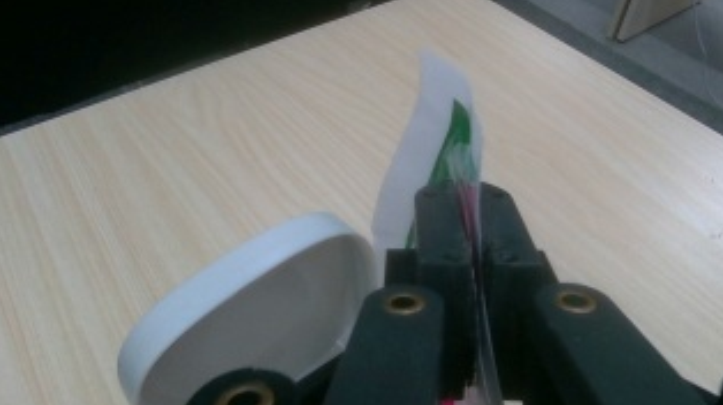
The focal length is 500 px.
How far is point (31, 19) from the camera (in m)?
0.548
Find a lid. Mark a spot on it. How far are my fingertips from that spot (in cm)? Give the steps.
Where the fingertips would meet: pixel (450, 215), depth ≈ 11.2 cm
Lid: pixel (261, 314), depth ≈ 13.2 cm
Ahead = object depth − fingertip depth = 13.2 − 11.2 = 2.0 cm
Right of the fingertips ≈ -4.8 cm
Down from the fingertips ≈ 2.7 cm
Total distance = √(ahead² + right² + down²) = √(2.0² + (-4.8)² + 2.7²) = 5.9 cm
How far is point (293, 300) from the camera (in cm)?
14.0
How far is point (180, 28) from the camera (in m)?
0.663
